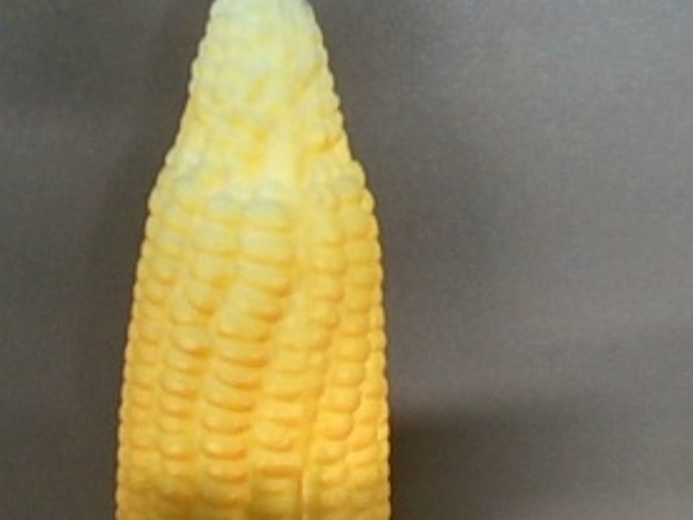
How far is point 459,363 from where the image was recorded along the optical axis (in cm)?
18.8

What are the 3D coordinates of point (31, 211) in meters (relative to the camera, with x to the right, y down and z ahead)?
(-0.057, -0.009, 0.174)

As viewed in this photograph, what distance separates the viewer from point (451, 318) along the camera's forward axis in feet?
0.606

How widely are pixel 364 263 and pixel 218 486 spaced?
0.133ft

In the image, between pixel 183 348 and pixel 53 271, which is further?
pixel 53 271

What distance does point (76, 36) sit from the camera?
165 millimetres

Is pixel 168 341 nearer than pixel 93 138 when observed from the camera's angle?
Yes

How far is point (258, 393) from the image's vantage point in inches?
5.68

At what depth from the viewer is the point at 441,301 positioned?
0.183m

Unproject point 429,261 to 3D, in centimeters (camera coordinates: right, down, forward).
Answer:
(1.5, 0.0, 18.1)

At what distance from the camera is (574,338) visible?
187 mm

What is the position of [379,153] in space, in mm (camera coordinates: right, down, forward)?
(6, -19, 174)

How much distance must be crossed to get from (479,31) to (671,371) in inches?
3.03

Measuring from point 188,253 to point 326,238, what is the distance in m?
0.021

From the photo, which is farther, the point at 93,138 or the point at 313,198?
the point at 93,138

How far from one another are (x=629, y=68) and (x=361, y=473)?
0.085m

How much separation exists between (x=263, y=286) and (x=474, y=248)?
0.174 ft

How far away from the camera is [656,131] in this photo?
0.176m

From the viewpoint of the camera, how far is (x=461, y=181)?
0.177m

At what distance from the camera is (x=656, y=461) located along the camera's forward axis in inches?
7.73

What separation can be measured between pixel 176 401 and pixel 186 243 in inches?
0.95
